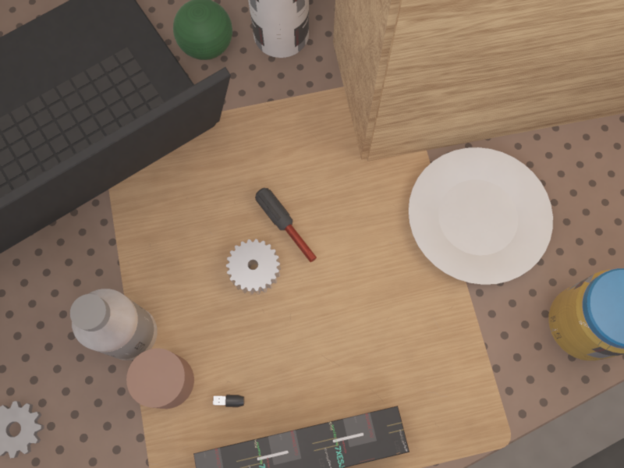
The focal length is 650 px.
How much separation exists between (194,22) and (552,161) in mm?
424

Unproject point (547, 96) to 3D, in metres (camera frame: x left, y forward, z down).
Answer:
(-0.238, 0.655, -0.139)

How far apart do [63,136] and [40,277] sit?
0.520 feet

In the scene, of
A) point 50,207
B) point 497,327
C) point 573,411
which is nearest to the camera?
point 50,207

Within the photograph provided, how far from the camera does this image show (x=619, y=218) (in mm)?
707

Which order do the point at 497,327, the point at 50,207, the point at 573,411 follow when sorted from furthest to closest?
the point at 573,411 → the point at 497,327 → the point at 50,207

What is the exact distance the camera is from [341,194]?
0.714 metres

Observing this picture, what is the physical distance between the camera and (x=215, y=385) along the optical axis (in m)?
0.655

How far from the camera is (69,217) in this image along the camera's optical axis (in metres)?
0.707

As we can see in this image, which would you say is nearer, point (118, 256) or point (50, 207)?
point (50, 207)

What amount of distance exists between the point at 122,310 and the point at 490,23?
38.9 cm

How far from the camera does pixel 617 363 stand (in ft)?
2.176

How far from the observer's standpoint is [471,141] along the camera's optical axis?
731 millimetres

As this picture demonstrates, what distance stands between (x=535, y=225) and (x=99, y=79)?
51.1cm

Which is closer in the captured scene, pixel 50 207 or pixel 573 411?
pixel 50 207

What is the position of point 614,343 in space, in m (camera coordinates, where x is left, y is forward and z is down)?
(-0.268, 0.574, 0.097)

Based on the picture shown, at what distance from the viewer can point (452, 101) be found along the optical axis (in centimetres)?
62.0

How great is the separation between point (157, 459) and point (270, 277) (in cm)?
20.9

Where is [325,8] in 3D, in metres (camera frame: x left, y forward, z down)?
(-0.016, 0.783, -0.273)

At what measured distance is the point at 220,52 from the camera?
73.4 centimetres

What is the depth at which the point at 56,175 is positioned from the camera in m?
0.497

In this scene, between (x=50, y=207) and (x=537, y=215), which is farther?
(x=537, y=215)

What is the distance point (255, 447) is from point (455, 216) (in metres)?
0.317
